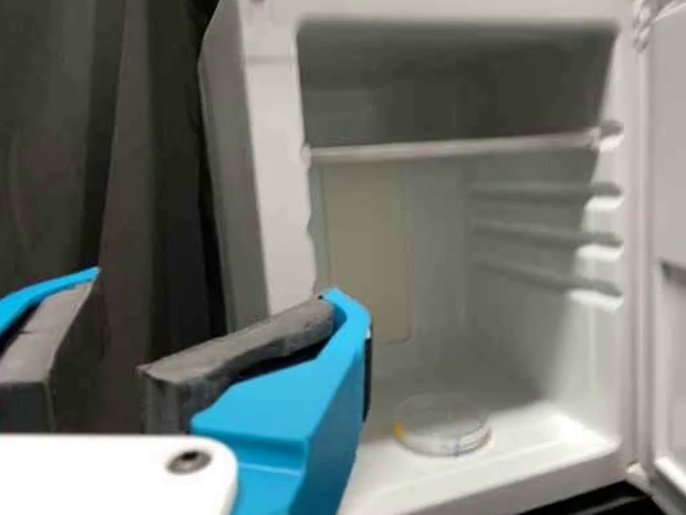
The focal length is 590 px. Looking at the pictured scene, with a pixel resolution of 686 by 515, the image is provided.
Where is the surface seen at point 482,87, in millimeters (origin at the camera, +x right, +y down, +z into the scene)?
(91, -111, 381)

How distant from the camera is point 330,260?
0.372m

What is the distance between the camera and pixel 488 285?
40.7 centimetres

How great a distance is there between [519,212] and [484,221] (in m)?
0.024

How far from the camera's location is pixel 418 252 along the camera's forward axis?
39.0cm

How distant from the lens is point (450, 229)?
0.393m

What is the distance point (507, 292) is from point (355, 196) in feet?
0.422

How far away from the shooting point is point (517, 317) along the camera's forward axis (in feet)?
1.341

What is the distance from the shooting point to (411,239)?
15.23 inches

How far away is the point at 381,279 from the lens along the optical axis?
0.385 m

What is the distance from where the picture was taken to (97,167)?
20.30 inches

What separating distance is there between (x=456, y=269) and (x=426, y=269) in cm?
2.3

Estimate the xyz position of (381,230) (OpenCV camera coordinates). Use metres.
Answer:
(0.025, -0.017, 0.379)

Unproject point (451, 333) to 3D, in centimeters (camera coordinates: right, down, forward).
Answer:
(7.5, 5.2, 40.8)

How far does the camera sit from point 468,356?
0.414 metres
